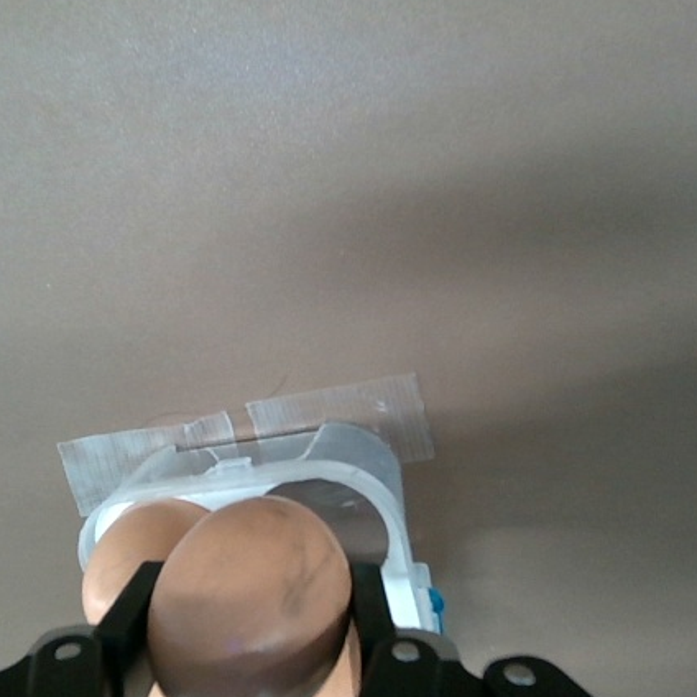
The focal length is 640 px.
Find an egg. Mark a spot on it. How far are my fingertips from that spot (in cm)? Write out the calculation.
Where the fingertips would meet: pixel (261, 597), depth ≈ 16.4 cm
Egg: pixel (250, 605), depth ≈ 12.0 cm
Ahead = object depth - fingertip depth = 12.0 - 16.4 = -4.4 cm
Right of the fingertips ≈ 0.1 cm
Down from the fingertips ≈ -1.4 cm
Total distance = sqrt(ahead^2 + right^2 + down^2) = sqrt((-4.4)^2 + 0.1^2 + (-1.4)^2) = 4.6 cm
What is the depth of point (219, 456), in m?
0.219
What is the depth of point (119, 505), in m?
0.187
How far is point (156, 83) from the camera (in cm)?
18.3
